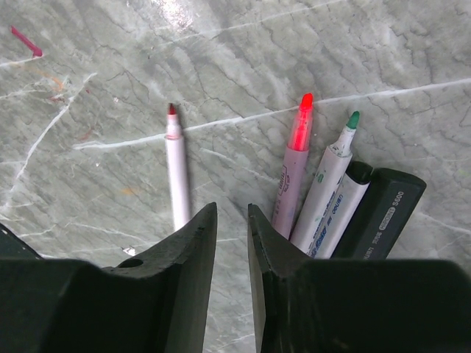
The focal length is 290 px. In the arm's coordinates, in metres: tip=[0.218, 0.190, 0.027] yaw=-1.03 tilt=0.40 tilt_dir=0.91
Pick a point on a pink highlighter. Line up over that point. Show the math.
Pink highlighter: at (296, 152)
Where the gripper would land: (236, 192)
Gap right in the picture: about 0.031 m
Gap up in the picture: about 0.032 m
Picture right, in the arm's axes = (cos(yaw), sin(yaw)) = (cos(-1.03), sin(-1.03)) = (0.515, -0.857)
Picture up, in the arm's axes = (-sin(yaw), cos(yaw)) = (0.857, 0.515)
Move = gap right * picture right + gap up * picture up = 0.031 * (0.515, -0.857) + 0.032 * (0.857, 0.515) = (0.043, -0.010) m
Goal = tip + move = (0.218, 0.190) + (0.043, -0.010) = (0.261, 0.180) m
Length of the move = sqrt(0.043^2 + (-0.010)^2) = 0.044 m
Lined up to begin with (within 0.02 m)? 0.044 >= 0.02, so no
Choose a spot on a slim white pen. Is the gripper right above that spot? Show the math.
Slim white pen: at (174, 137)
Where the gripper would land: (236, 192)
Gap right in the picture: about -0.033 m
Gap up in the picture: about 0.032 m
Picture right, in the arm's axes = (cos(yaw), sin(yaw)) = (cos(-1.03), sin(-1.03)) = (0.515, -0.857)
Picture up, in the arm's axes = (-sin(yaw), cos(yaw)) = (0.857, 0.515)
Move = gap right * picture right + gap up * picture up = -0.033 * (0.515, -0.857) + 0.032 * (0.857, 0.515) = (0.010, 0.045) m
Goal = tip + move = (0.218, 0.190) + (0.010, 0.045) = (0.228, 0.235) m
Length of the move = sqrt(0.010^2 + 0.045^2) = 0.046 m
Lined up (within 0.02 m)? 0.046 >= 0.02, so no
